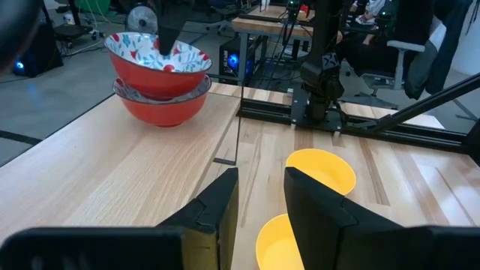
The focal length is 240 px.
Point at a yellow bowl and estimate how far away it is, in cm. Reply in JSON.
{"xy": [322, 165], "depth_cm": 46.9}
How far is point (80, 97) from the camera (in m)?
2.35
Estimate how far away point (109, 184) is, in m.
0.23
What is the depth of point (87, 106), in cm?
222.0
